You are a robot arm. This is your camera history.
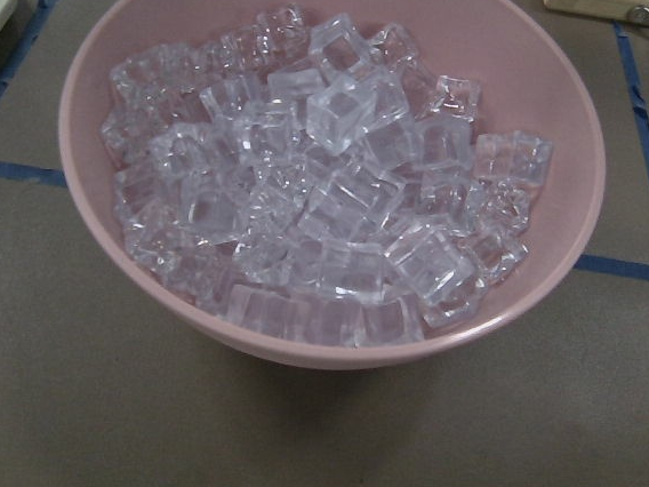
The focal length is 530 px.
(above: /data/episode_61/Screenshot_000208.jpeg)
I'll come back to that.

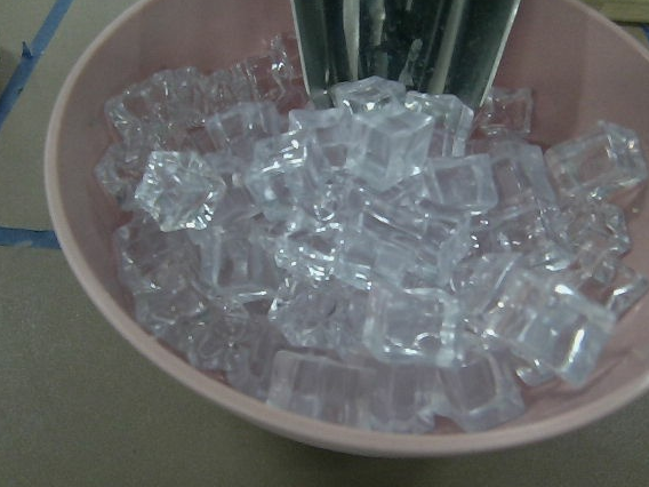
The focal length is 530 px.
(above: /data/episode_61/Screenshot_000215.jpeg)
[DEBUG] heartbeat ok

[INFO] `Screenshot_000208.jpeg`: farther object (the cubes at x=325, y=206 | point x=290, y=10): Point x=290, y=10.
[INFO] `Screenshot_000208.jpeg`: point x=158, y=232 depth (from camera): 0.20 m.
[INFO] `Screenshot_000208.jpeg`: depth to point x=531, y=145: 0.23 m.
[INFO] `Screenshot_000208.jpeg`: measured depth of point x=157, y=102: 0.23 m.
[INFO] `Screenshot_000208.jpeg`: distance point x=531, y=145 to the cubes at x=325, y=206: 0.09 m.
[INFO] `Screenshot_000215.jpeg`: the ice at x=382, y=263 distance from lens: 0.18 m.
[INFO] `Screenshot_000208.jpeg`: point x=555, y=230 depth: 0.21 m.
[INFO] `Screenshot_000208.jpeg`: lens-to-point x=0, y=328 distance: 0.24 m.
